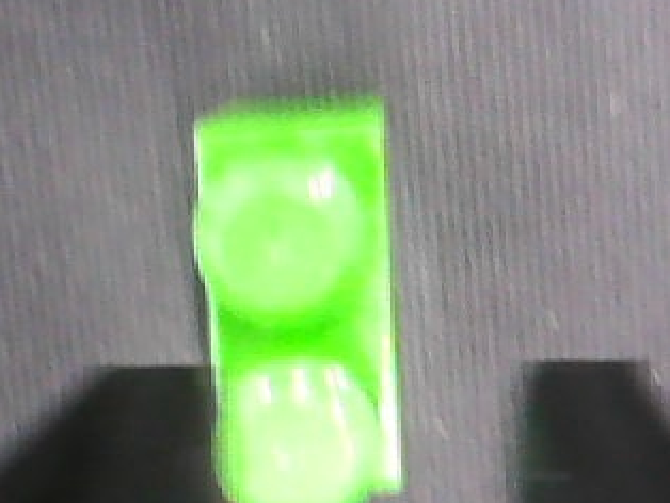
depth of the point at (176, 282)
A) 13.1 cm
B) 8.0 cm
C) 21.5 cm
C) 21.5 cm
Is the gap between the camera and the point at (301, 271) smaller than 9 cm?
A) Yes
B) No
B) No
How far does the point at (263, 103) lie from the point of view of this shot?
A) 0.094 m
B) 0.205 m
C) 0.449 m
B) 0.205 m
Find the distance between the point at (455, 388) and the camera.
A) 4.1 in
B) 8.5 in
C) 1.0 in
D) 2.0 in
B) 8.5 in
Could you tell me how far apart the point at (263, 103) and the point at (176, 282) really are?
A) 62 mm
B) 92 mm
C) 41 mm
C) 41 mm
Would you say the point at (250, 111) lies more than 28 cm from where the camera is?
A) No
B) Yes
A) No
